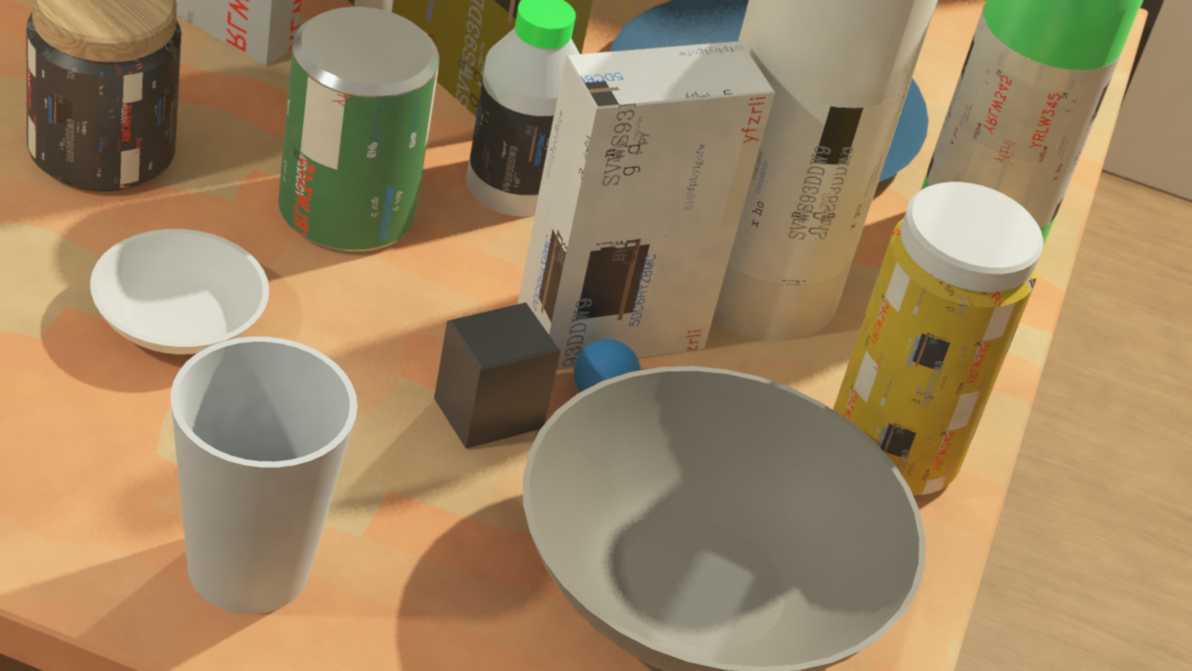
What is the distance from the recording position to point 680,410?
1.06 metres

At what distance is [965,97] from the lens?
117.7cm

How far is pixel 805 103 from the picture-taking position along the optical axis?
3.492 ft

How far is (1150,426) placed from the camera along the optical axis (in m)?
2.18

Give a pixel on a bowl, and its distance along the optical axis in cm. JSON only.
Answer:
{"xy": [722, 522], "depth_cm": 105.7}

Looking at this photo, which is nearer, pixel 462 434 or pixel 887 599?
pixel 887 599

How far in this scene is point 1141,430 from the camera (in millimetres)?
2169

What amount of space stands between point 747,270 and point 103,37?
346 millimetres

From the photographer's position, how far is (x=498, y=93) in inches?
45.69

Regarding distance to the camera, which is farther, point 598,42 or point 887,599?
point 598,42

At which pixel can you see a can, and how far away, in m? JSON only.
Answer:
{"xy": [356, 128], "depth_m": 1.102}

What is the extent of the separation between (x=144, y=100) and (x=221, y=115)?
103mm

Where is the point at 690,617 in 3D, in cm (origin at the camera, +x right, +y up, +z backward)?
(4.3, -12.9, -101.0)

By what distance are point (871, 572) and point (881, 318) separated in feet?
0.39

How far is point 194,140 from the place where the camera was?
47.55 inches

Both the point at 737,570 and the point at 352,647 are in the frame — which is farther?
the point at 737,570

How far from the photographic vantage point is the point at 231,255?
3.669 ft

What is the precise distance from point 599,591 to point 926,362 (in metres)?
0.19

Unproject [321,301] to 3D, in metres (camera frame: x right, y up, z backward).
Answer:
(-0.141, 0.017, -1.130)
